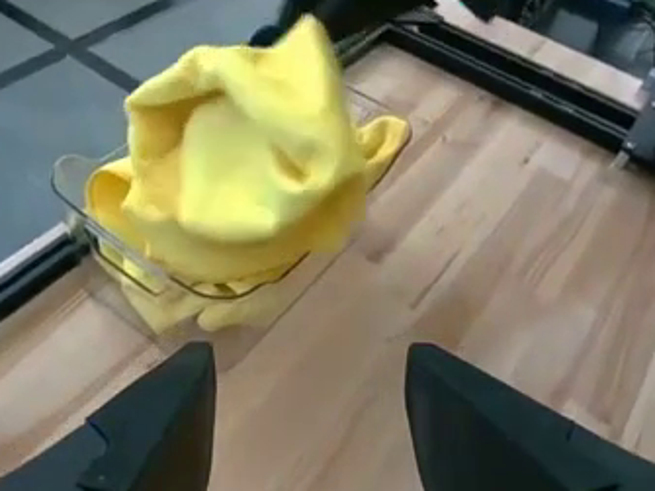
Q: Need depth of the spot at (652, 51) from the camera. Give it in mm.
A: 2599
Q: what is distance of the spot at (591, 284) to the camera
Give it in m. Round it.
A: 0.60
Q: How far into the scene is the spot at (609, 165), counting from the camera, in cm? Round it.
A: 73
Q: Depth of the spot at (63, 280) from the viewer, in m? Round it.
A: 0.48
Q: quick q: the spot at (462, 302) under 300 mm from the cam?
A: No.
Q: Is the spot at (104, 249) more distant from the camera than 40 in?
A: No.
